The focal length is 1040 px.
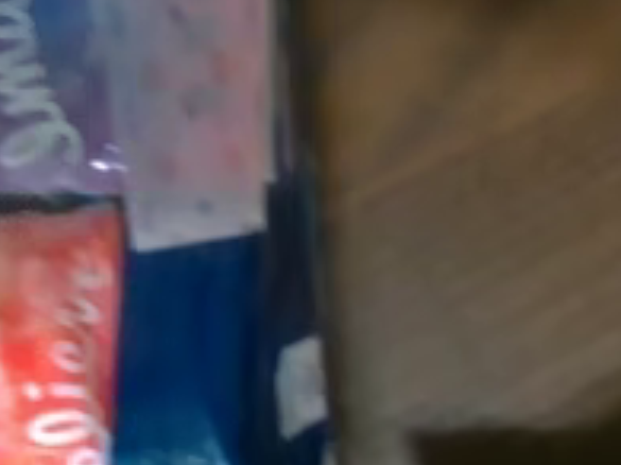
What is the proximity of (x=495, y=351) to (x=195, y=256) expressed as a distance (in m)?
0.078

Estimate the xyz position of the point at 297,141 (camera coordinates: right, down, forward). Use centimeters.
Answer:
(-0.3, -1.5, 17.9)

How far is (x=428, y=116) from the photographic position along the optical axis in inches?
7.63

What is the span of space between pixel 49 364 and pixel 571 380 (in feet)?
0.330

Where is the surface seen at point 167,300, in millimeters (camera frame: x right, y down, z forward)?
(-19, 9, 138)

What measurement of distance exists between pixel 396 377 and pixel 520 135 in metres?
0.050

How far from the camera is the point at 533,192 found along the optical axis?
19.3 centimetres

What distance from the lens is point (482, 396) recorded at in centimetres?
19.5

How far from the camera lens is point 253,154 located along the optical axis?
5.57 inches

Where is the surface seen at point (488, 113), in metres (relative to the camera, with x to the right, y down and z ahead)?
(0.032, -0.021, 0.193)

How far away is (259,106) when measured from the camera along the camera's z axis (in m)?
0.143

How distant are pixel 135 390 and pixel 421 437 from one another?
75 millimetres

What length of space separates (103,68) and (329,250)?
0.070 meters

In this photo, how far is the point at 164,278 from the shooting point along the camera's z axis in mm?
138

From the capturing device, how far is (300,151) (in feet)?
0.599

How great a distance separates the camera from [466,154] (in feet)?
0.634

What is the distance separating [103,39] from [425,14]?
0.073 m

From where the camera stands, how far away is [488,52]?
7.56 inches
